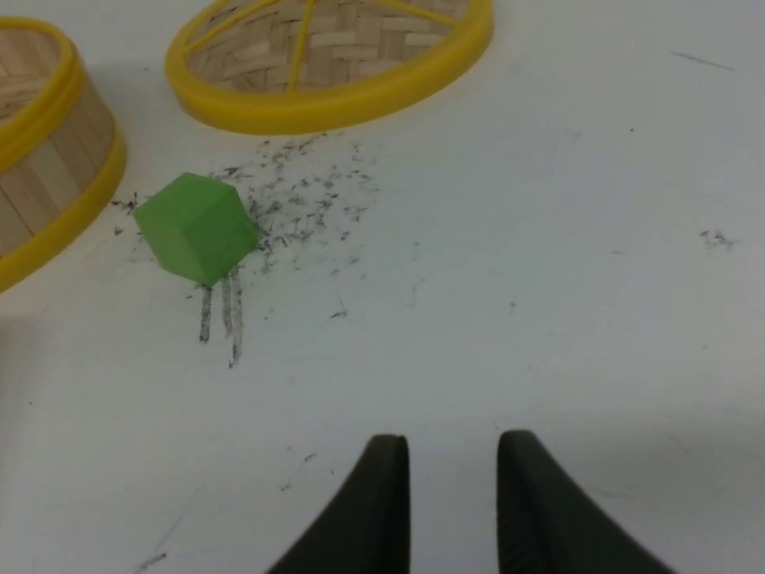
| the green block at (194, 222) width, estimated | 1.9 inches |
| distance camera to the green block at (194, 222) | 12.3 inches |
